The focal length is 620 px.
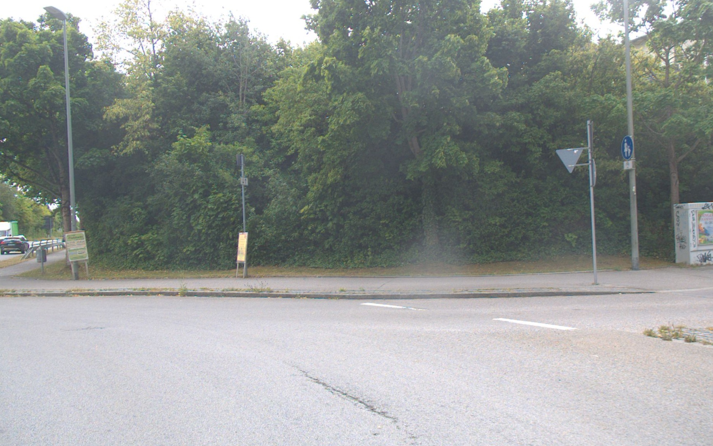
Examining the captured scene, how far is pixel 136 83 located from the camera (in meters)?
25.1

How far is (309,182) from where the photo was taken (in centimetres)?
1913

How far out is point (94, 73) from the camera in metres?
24.6

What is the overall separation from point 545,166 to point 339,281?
805 centimetres

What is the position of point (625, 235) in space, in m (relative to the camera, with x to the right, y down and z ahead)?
(8.05, 0.36, 18.43)

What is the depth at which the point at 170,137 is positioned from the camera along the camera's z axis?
24236 mm

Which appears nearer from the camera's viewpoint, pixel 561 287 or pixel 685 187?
pixel 561 287

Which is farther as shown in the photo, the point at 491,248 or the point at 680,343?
the point at 491,248

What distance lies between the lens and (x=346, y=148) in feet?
60.5

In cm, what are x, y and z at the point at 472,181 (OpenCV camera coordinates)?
(347, -117, 1845)

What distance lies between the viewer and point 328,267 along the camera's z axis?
18.3 metres

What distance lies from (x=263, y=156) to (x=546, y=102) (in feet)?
30.5

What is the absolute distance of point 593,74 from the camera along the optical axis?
1871 cm

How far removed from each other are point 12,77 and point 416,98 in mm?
14847

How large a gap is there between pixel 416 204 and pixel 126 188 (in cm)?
1287

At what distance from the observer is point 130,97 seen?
23.4 m

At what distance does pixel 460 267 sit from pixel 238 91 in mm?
11176

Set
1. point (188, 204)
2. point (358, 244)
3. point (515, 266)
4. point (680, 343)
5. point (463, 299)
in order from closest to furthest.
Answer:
point (680, 343) → point (463, 299) → point (515, 266) → point (358, 244) → point (188, 204)

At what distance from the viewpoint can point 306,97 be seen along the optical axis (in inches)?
768

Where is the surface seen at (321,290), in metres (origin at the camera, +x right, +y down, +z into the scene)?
(-0.76, 1.43, 13.71)

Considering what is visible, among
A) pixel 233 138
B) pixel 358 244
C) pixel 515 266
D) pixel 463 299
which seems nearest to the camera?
pixel 463 299

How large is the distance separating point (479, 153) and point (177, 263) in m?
10.7

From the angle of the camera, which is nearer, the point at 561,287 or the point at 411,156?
the point at 561,287
